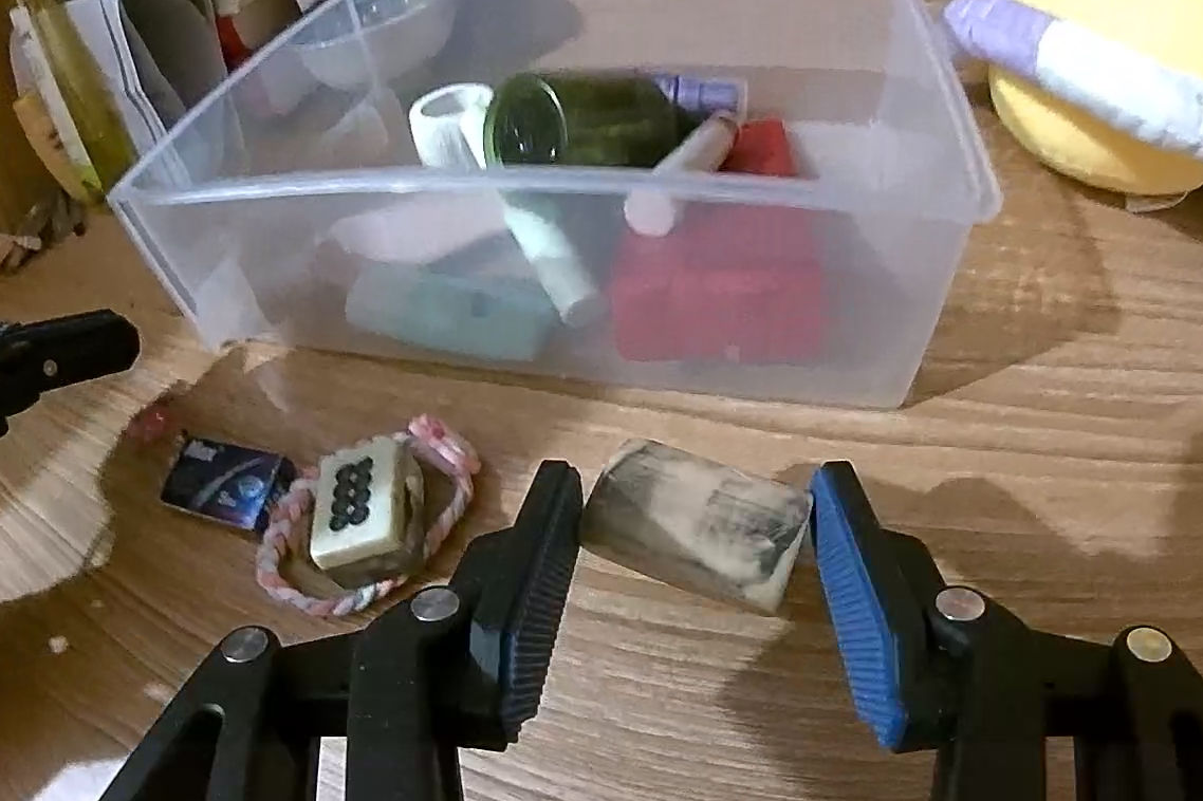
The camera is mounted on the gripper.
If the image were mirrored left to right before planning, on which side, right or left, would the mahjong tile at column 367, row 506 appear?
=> right
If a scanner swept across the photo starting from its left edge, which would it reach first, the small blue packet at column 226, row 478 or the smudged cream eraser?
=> the small blue packet
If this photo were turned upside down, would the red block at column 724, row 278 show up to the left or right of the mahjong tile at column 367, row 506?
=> left
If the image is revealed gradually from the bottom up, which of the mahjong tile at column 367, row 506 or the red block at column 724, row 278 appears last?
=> the red block
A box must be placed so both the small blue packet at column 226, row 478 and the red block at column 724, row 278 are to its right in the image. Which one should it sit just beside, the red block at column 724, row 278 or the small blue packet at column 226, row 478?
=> the small blue packet
